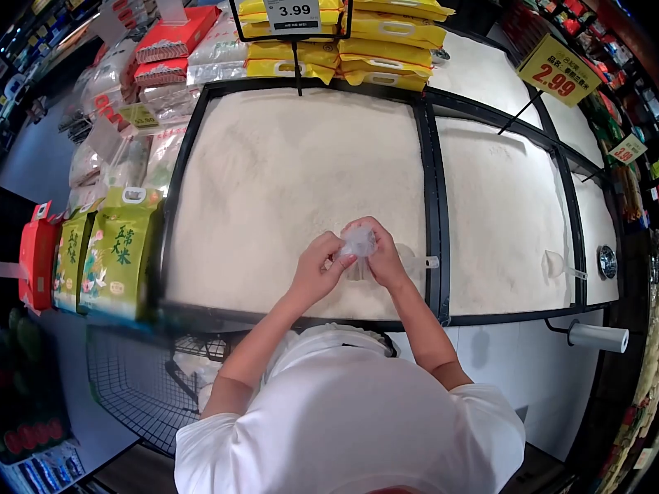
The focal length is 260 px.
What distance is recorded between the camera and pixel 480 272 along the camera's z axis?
0.711m

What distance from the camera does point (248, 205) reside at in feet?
2.181

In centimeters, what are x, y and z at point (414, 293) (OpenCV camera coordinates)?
(14.8, 8.0, 42.1)

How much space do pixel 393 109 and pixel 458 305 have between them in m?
0.701

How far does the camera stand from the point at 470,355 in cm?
144.5

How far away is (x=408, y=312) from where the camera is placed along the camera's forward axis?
0.417 m

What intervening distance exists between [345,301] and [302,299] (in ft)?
0.988

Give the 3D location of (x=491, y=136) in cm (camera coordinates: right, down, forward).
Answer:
(66.5, -45.9, 81.3)

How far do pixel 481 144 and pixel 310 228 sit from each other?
2.384 feet

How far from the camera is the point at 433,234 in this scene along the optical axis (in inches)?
26.28

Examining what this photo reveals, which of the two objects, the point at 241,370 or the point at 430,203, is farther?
the point at 430,203

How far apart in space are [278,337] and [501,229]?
78.5cm

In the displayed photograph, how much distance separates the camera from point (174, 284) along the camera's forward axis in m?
0.621

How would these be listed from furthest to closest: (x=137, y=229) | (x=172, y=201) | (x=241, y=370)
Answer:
1. (x=172, y=201)
2. (x=137, y=229)
3. (x=241, y=370)

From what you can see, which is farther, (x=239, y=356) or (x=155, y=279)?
(x=155, y=279)

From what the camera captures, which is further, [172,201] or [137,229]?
[172,201]

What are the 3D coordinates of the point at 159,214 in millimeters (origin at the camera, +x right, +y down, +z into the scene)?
(-499, -102, 623)

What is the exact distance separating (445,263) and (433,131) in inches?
17.22

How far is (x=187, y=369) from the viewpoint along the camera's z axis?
93.9 cm

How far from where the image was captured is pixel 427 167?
70.8cm

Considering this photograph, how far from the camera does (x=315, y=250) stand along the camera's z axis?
15.21 inches

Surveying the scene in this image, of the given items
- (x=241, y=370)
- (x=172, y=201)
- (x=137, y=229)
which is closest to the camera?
(x=241, y=370)

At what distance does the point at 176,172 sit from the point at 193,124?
0.201m
